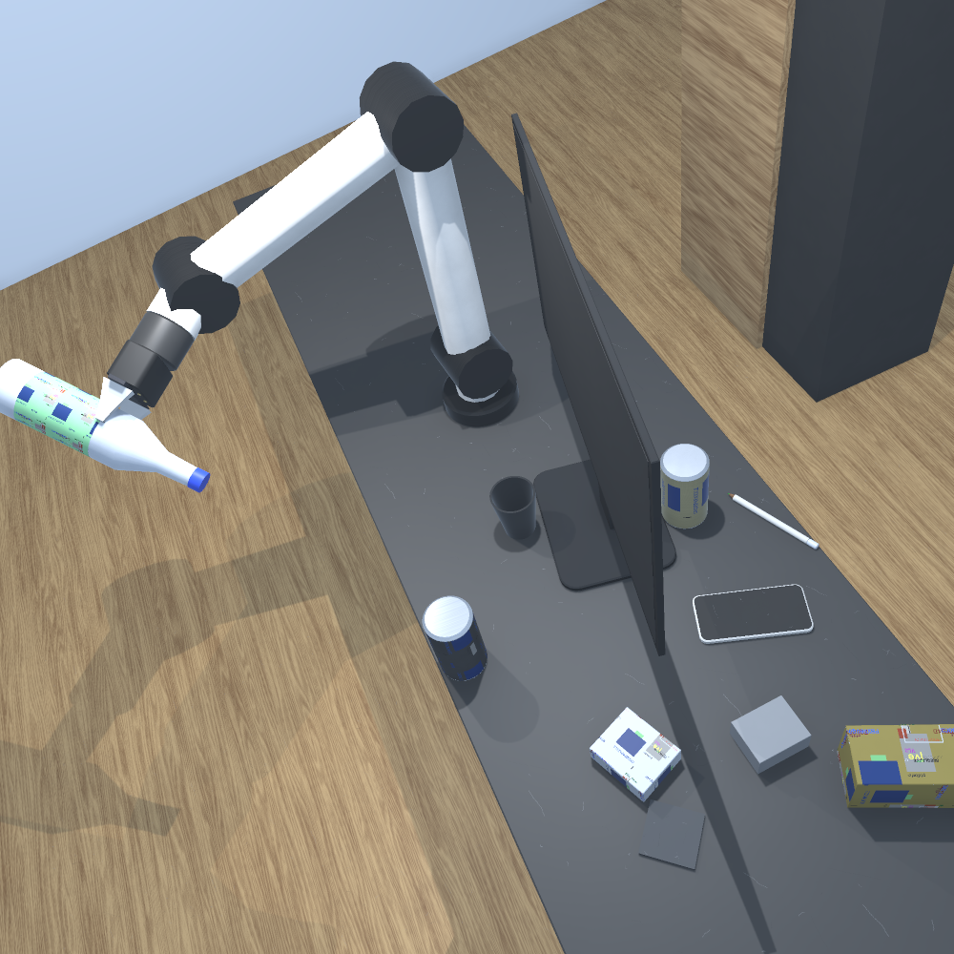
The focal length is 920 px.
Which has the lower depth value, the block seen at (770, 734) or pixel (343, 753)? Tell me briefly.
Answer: The block seen at (770, 734), by the look of it.
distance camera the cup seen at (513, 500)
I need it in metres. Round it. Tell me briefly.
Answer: 1.4m.
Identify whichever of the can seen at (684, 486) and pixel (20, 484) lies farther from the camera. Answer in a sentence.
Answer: Pixel (20, 484) is the farther one.
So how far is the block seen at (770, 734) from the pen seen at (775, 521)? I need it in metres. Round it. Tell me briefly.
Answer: Around 0.3m, point to point.
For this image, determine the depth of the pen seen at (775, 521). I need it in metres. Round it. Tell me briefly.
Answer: Close to 1.3m.
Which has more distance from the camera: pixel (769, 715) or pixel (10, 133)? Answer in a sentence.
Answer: My answer is pixel (10, 133).
